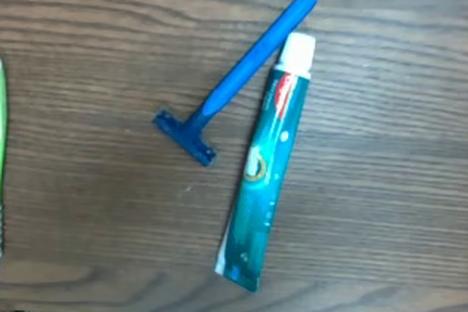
Edge to edge, how wide is the toothpaste tube?
2.2 cm
Estimate the distance that separates the toothpaste tube near (239, 263) and the blue razor near (183, 131).
8.1 cm
Need to know how long the toothpaste tube is before moving on.
14.3 cm
